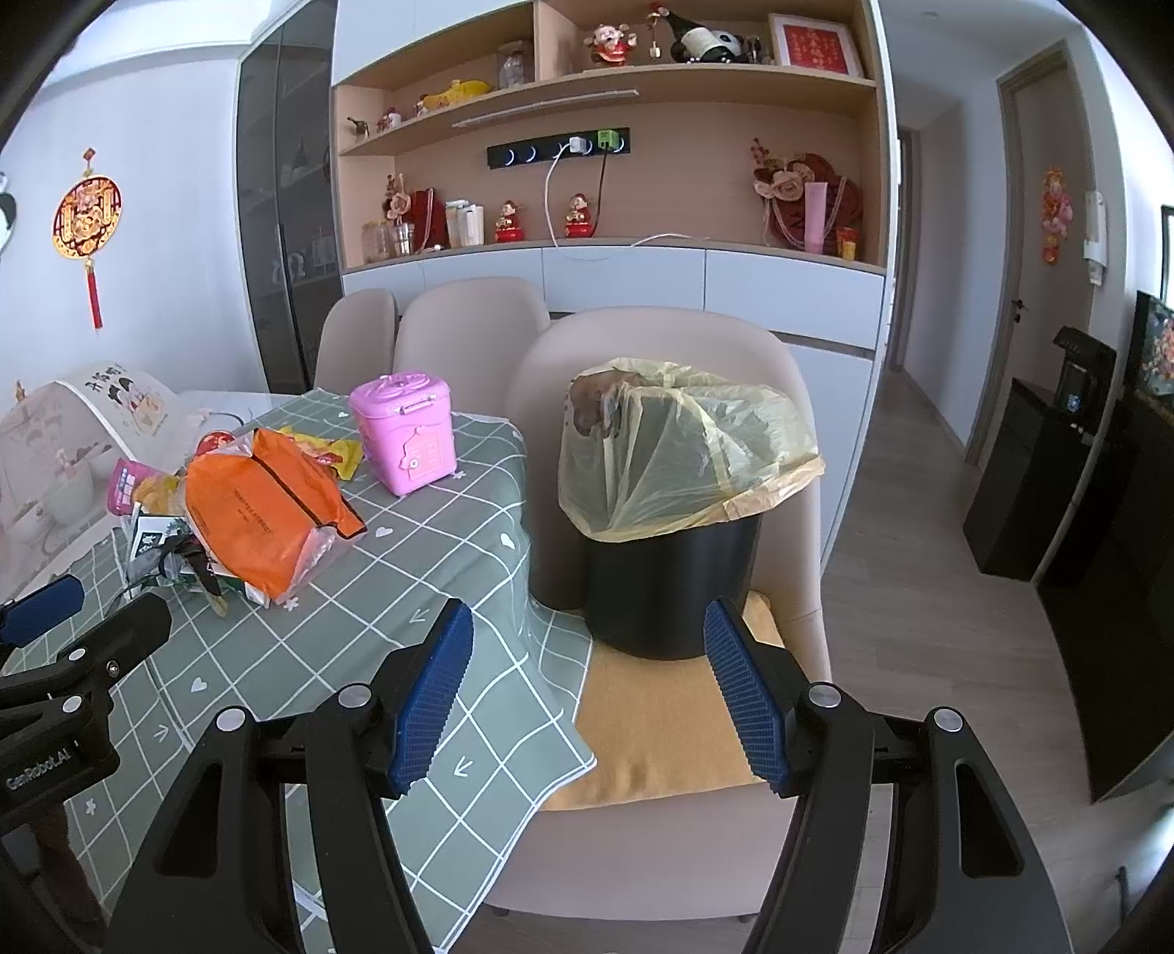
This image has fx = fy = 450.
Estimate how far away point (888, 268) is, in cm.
73.7
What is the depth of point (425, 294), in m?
0.995
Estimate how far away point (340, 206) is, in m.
1.182
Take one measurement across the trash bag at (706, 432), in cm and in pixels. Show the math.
Physical size ≈ 22.7 cm
Opposite edges: (560, 463), (801, 413)
Apparent size = √((801 - 560)² + (463 - 413)²) = 246 px
